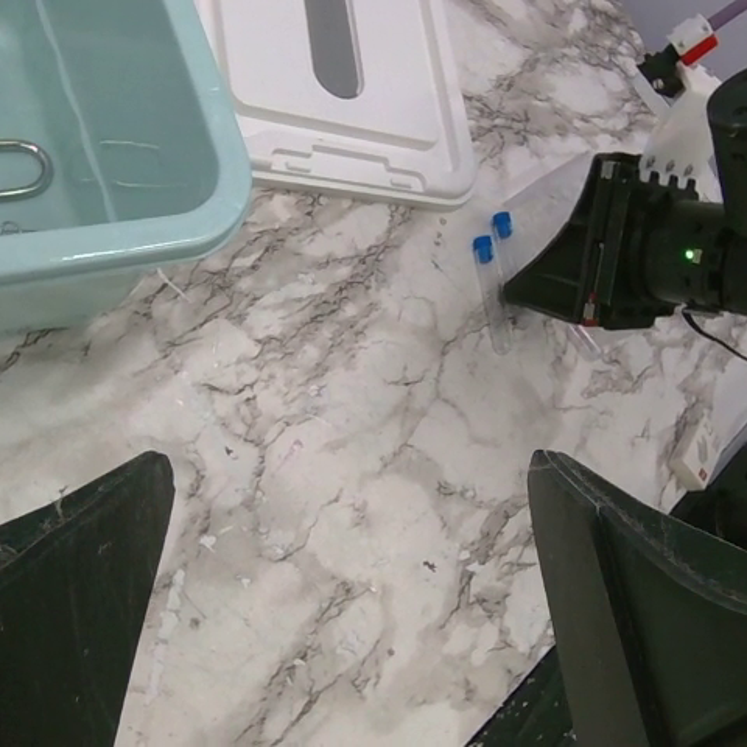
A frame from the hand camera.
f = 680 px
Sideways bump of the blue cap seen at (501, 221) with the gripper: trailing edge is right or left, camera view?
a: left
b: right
a: left
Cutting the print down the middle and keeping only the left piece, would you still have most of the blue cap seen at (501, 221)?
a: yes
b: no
b: no
